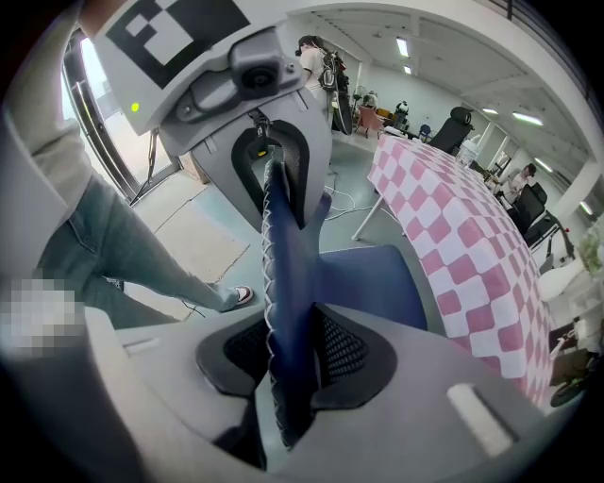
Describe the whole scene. A gripper with grey and black parts holds the edge of something dark blue in a large, bright indoor room. A person in jeans stands on the left, and a table covered with a cloth is on the right. Further back there are other people, office chairs and ceiling lights.
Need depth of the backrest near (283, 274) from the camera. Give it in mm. ~95 millimeters
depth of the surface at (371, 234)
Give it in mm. ~1114 millimeters
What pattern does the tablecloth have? Pink and white checks
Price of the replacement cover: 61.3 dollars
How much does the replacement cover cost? The replacement cover costs 61.3 dollars.
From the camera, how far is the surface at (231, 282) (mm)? ~857 millimeters
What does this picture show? A wide-angle view from a gripper holding a dark blue item with pale stitching along its edge, in a room with people, chairs and a covered table.
